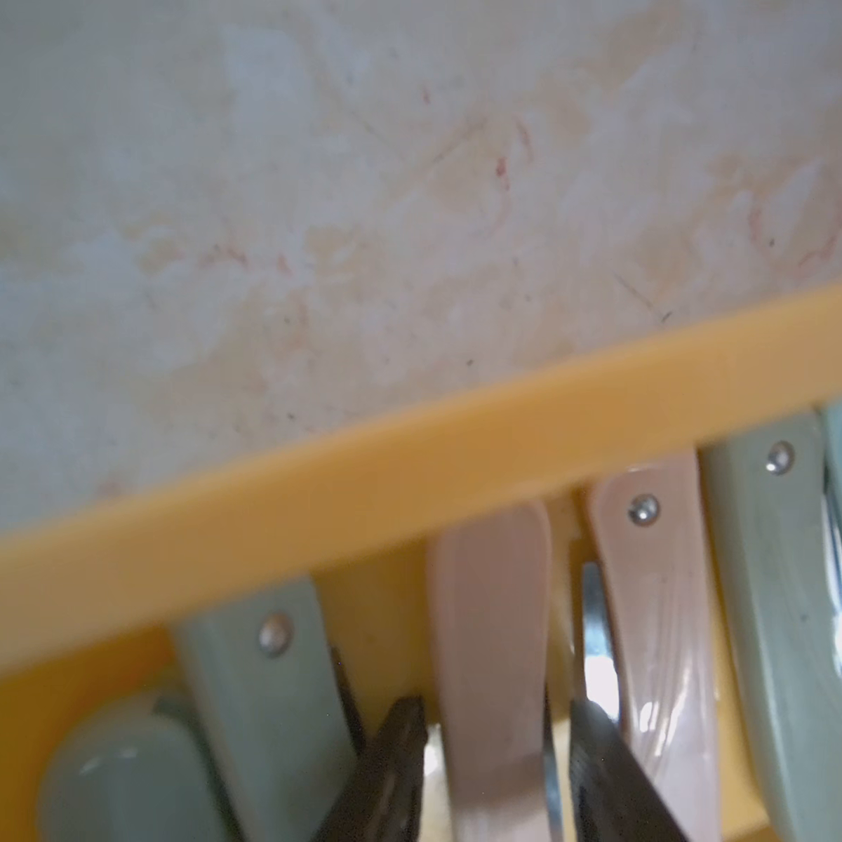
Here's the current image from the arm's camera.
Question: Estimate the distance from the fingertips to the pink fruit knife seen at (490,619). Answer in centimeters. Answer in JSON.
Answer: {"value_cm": 2.5}

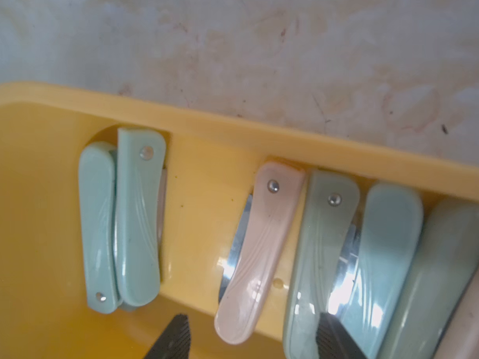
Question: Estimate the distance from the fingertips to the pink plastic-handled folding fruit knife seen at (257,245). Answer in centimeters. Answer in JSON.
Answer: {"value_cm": 3.5}

